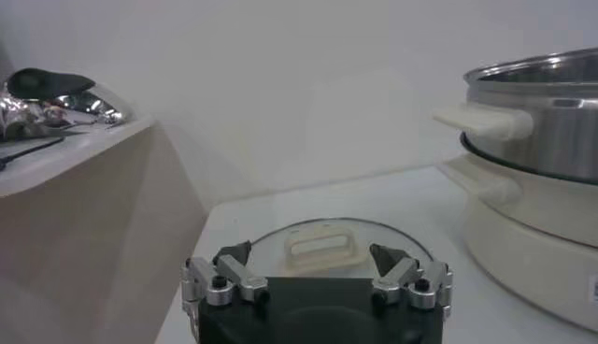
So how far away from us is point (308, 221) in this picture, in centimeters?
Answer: 52.5 cm
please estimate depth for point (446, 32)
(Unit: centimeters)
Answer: 56.4 cm
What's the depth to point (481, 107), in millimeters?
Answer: 290 mm
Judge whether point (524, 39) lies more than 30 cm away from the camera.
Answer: Yes
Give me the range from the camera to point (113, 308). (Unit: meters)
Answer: 0.759 m
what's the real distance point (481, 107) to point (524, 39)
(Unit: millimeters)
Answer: 421 mm
